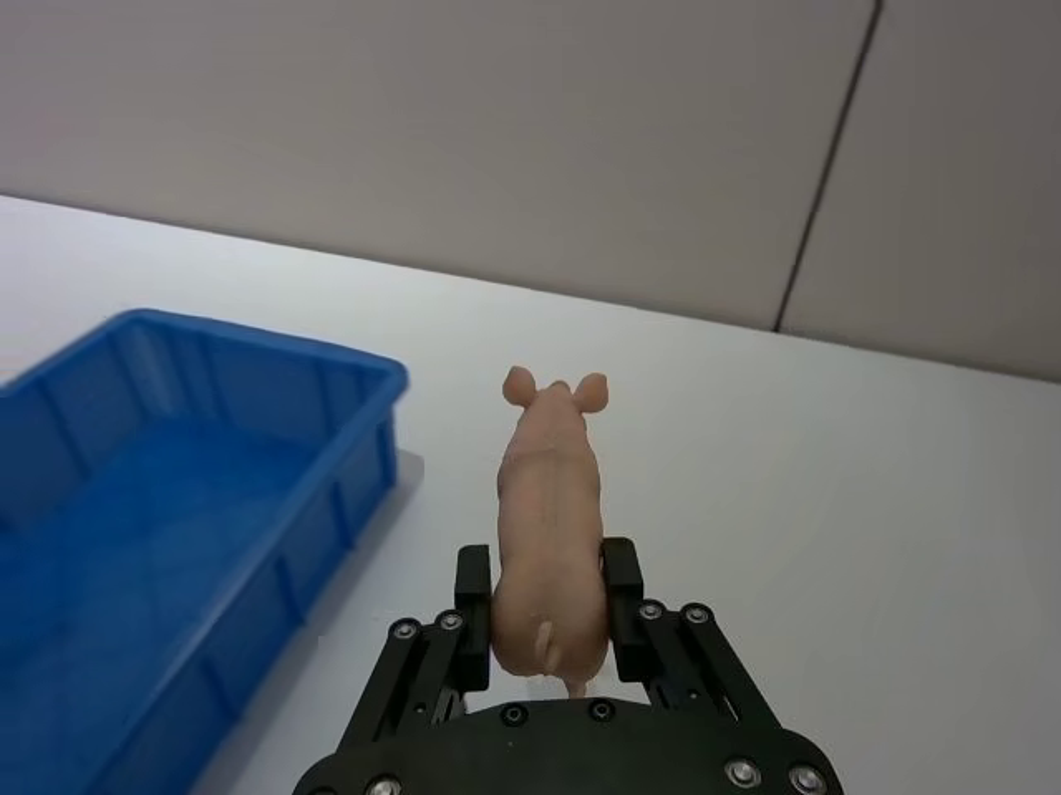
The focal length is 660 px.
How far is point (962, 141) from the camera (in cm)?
42.0
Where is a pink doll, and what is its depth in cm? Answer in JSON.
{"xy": [547, 487], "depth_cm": 17.4}
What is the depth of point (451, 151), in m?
0.516
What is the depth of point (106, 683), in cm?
27.1
